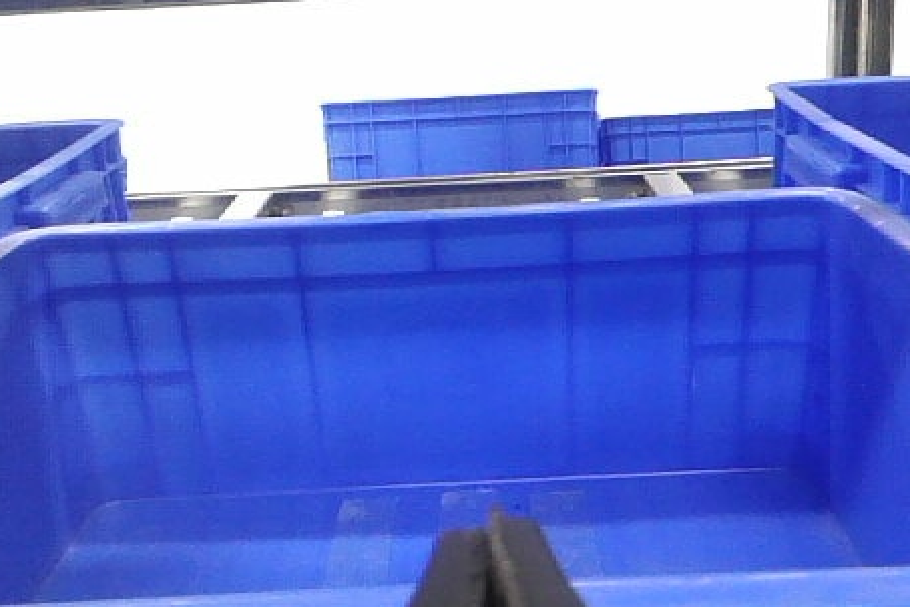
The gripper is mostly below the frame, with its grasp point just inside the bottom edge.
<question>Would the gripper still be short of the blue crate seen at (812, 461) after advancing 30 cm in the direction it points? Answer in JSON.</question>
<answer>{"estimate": true}</answer>
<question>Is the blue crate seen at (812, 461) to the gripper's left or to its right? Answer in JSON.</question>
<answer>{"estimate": "right"}</answer>
